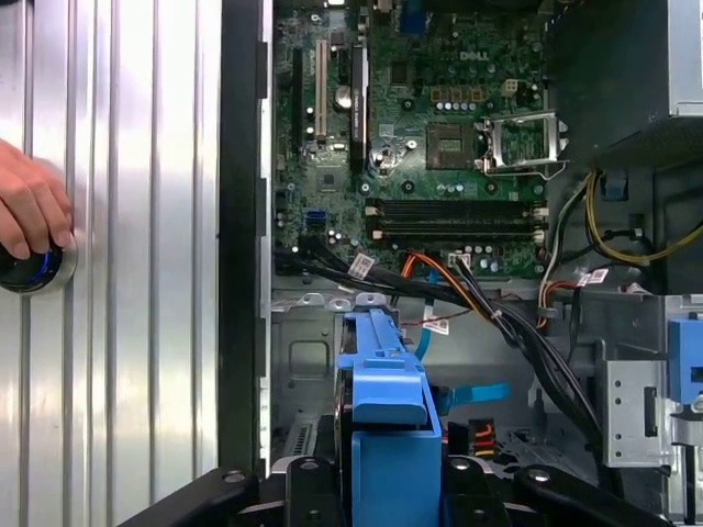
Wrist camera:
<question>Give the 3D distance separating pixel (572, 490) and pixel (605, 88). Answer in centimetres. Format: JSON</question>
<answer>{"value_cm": 31.0}</answer>
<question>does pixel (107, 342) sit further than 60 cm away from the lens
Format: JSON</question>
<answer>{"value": false}</answer>
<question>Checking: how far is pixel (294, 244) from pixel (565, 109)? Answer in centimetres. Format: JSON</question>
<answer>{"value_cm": 26.0}</answer>
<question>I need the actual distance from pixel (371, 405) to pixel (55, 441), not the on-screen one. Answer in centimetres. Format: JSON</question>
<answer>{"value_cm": 42.0}</answer>
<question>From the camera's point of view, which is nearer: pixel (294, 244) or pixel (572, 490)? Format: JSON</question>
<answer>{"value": "pixel (572, 490)"}</answer>
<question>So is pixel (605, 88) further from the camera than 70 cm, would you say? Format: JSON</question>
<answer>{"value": false}</answer>
